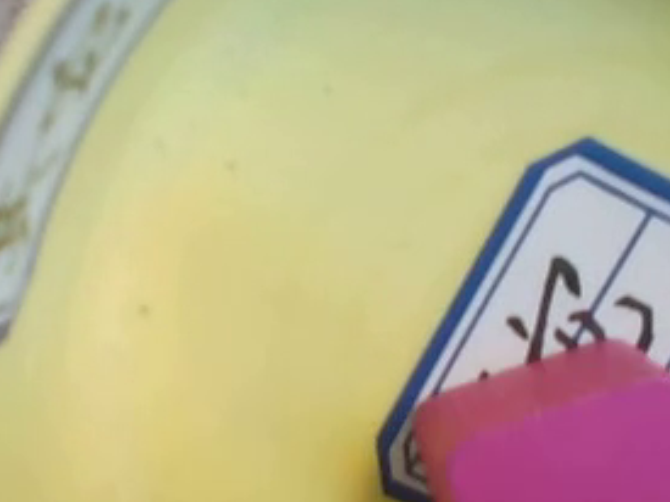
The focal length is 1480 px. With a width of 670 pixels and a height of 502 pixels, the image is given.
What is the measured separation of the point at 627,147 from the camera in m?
0.135

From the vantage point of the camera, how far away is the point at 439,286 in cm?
13.3

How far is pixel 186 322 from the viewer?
12.9 cm

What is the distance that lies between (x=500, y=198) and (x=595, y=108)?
0.038 feet

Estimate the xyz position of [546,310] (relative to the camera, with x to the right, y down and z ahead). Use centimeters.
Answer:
(1.9, 0.5, 13.6)

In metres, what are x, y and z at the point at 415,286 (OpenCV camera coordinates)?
(0.007, 0.003, 0.133)

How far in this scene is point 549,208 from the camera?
135 millimetres

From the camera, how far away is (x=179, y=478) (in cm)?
13.0

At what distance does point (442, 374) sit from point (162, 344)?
0.085ft

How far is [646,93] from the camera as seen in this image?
0.136 meters

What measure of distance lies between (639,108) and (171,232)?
1.69 inches

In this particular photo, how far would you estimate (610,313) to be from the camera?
13.7cm

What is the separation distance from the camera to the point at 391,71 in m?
0.131

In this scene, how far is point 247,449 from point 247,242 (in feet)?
0.063

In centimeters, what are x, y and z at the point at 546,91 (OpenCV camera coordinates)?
(1.8, -1.4, 13.4)

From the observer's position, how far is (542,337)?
0.136 meters
